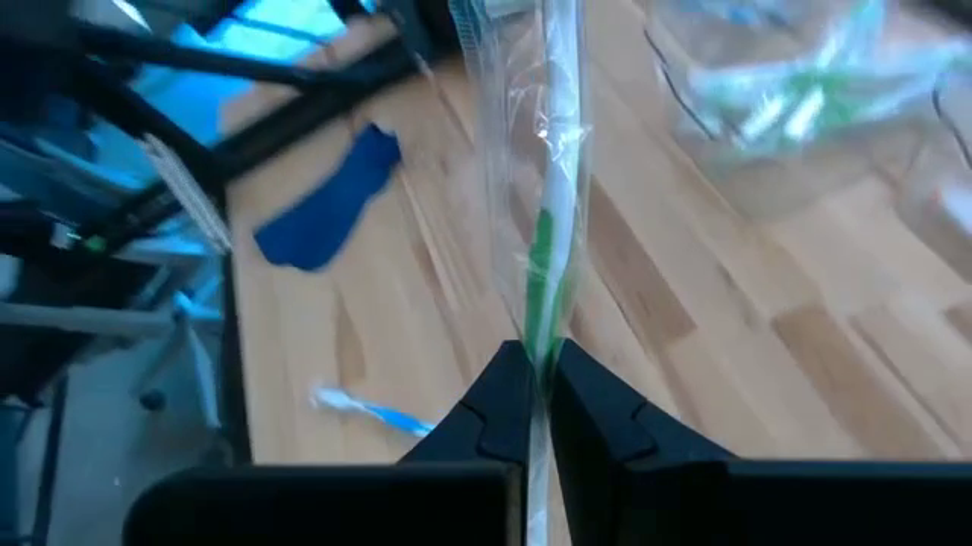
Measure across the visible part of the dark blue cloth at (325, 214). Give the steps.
Real size ≈ 19.0 cm
Opposite edges: (274, 262), (397, 147)
Apparent size = √((397 − 274)² + (262 − 147)²) = 168 px
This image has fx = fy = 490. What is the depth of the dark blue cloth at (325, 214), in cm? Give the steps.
Depth = focal length × real size / apparent size = 490 × 19.0 / 168 = 55.4 cm
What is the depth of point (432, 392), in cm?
42.3
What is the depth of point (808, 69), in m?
0.393
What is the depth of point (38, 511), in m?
1.649
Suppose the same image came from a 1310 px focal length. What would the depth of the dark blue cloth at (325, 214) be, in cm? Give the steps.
Depth = focal length × real size / apparent size = 1310 × 19.0 / 168 = 148.2 cm
